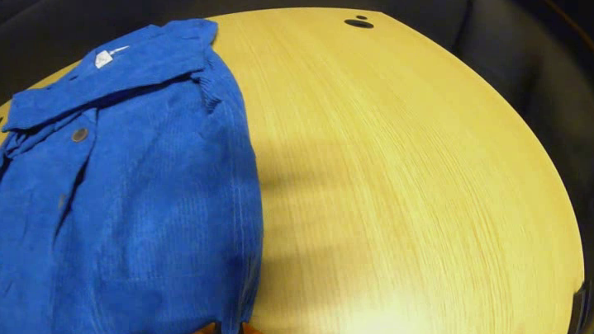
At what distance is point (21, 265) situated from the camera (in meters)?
0.118

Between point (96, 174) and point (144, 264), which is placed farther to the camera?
point (96, 174)

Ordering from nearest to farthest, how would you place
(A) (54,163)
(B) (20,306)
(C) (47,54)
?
(B) (20,306), (A) (54,163), (C) (47,54)

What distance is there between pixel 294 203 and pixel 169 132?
12.8 centimetres

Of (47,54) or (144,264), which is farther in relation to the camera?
(47,54)

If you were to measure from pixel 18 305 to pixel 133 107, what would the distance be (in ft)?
0.855

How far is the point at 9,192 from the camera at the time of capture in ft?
0.564

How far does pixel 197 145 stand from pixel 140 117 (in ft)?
0.313

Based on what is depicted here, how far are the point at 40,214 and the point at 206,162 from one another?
0.170 meters

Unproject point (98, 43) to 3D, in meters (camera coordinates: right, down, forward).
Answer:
(-0.412, -0.375, 0.432)

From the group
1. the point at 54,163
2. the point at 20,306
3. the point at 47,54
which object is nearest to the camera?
the point at 20,306

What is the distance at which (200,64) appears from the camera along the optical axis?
27.7 centimetres

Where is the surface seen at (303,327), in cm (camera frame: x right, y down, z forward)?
(1.0, 10.6, 13.2)

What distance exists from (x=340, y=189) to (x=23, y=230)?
0.954 feet

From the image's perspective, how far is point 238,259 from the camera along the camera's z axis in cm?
14.2

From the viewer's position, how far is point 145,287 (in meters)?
0.124

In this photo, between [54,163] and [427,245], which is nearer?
[427,245]

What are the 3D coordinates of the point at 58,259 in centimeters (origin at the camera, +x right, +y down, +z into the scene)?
(-17.2, 6.8, 12.3)

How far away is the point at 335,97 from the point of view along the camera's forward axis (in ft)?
0.873

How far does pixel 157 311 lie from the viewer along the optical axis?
11.5cm

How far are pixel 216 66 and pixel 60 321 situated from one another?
0.321 meters

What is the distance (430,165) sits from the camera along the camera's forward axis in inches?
8.55

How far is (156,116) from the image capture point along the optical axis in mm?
235
